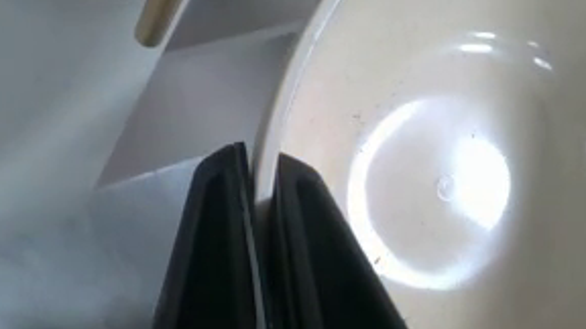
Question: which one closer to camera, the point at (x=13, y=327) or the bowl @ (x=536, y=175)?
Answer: The bowl @ (x=536, y=175).

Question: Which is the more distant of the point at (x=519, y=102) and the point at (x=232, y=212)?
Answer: The point at (x=519, y=102).

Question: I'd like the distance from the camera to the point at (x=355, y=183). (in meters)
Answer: About 0.172 m.

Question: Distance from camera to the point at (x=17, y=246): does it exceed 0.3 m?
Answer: Yep.

